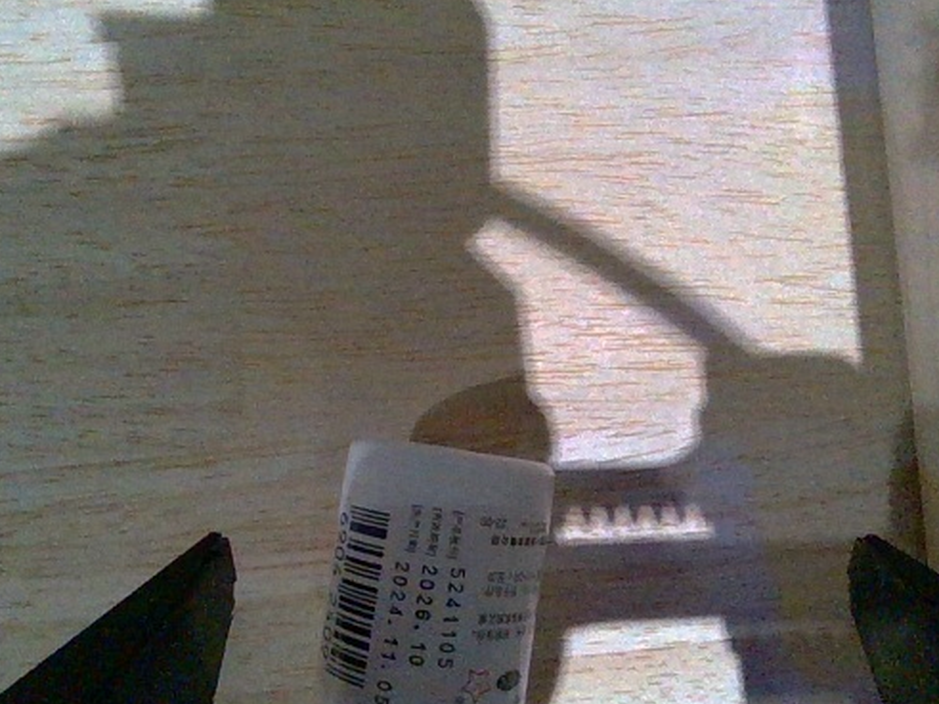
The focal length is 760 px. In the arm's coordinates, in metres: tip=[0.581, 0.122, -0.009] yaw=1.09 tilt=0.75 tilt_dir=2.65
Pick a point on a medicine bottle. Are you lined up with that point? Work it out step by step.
Medicine bottle: pixel (433, 595)
Going straight down, the gripper lands at: (536, 564)
Gap right in the picture ~ -0.012 m
Gap up in the picture ~ -0.004 m
Picture right, in the arm's axes = (cos(yaw), sin(yaw)) = (cos(1.09), sin(1.09)) = (0.462, 0.887)
Picture up, in the arm's axes = (-sin(yaw), cos(yaw)) = (-0.887, 0.462)
Move = gap right * picture right + gap up * picture up = -0.012 * (0.462, 0.887) + (-0.004) * (-0.887, 0.462) = (-0.002, -0.012) m
Target = tip + move = (0.581, 0.122) + (-0.002, -0.012) = (0.579, 0.110) m
Distance to move = sqrt((-0.002)**2 + (-0.012)**2) = 0.012 m
Lined up (within 0.02 m)? 0.012 < 0.02, so yes
